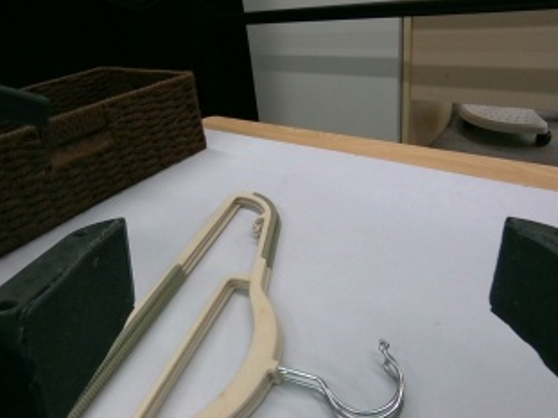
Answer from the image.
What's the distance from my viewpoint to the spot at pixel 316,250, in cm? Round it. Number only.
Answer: 37
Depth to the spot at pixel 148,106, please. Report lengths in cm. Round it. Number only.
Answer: 52
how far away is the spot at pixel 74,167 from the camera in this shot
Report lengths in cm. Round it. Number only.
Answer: 47
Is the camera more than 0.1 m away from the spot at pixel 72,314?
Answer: no
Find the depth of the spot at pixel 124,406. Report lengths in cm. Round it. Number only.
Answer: 26
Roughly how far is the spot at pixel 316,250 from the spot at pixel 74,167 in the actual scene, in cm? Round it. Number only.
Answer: 31
